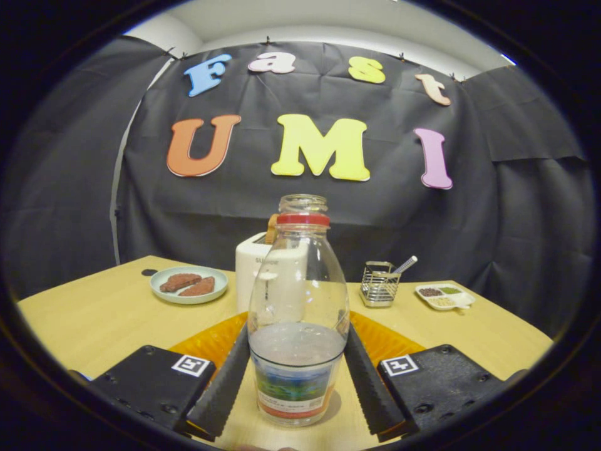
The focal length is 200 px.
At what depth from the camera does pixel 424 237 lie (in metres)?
0.67

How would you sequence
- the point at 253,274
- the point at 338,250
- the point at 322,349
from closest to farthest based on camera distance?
the point at 322,349 < the point at 253,274 < the point at 338,250

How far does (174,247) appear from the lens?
67.3 cm

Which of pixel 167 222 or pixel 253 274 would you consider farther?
pixel 167 222

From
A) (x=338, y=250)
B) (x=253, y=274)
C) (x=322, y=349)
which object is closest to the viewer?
(x=322, y=349)

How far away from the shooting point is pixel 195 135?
68.0 cm

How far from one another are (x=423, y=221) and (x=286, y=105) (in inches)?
28.67

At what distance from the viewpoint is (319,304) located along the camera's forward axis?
94 mm

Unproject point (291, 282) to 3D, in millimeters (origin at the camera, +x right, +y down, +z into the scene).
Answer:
(-4, 32, 96)

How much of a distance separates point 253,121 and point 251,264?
655mm

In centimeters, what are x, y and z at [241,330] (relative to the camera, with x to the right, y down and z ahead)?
(-3.6, 7.3, 10.6)

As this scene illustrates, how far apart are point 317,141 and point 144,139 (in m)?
0.79

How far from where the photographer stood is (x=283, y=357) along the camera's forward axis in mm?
84

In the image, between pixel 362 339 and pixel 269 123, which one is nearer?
pixel 362 339

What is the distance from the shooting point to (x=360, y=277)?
2.178 ft

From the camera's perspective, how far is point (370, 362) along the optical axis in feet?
0.22

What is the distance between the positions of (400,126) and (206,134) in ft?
2.55

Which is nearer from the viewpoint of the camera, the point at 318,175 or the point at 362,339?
the point at 362,339

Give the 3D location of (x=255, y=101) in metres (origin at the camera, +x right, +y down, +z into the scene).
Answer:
(-0.181, -0.587, 0.679)

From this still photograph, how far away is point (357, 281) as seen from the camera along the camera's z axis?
664 mm

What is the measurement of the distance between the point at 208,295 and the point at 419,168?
0.81 m

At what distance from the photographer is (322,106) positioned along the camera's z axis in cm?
67.8

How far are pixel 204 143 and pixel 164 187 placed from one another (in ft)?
0.83
